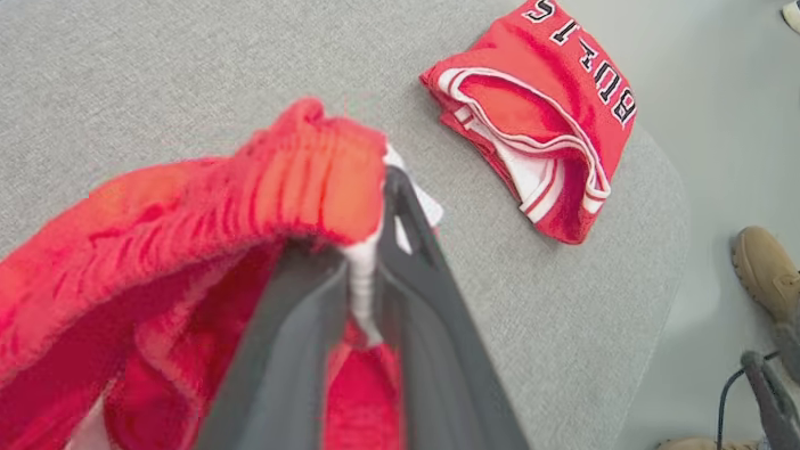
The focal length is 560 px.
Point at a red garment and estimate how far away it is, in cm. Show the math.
Location: (533, 95)
Opposite edges: (481, 38), (610, 182)
Size in pixels = sqrt((610 - 481)^2 + (182 - 38)^2) = 193 px
Real size ≈ 15.3 cm
Depth = focal length * real size / size in pixels = 560 * 15.3 / 193 = 44.4 cm
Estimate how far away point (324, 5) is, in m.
0.44
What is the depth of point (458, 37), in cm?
48.3
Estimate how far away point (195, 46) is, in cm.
38.1
